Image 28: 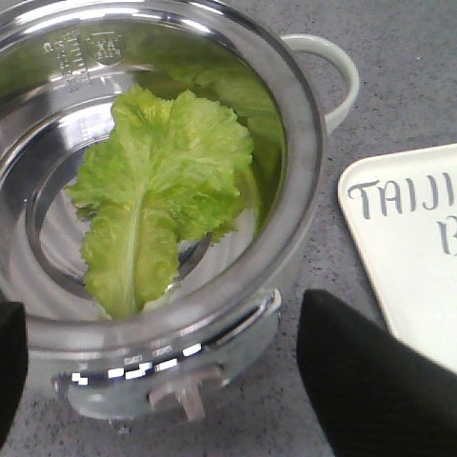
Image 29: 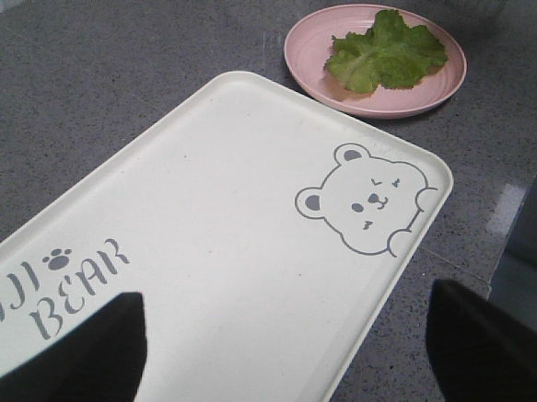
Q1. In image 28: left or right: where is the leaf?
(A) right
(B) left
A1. B

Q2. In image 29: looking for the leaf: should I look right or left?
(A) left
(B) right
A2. B

